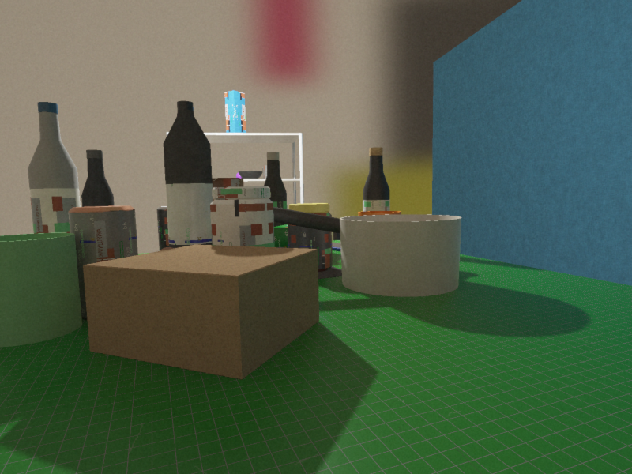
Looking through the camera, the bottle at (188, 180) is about 76.0 centimetres away.
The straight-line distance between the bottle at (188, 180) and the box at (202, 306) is 51.2 centimetres.
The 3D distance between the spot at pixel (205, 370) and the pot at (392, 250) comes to 28.5 centimetres.
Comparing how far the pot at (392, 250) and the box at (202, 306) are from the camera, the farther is the pot.
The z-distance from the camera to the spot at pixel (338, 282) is 60.6 centimetres.
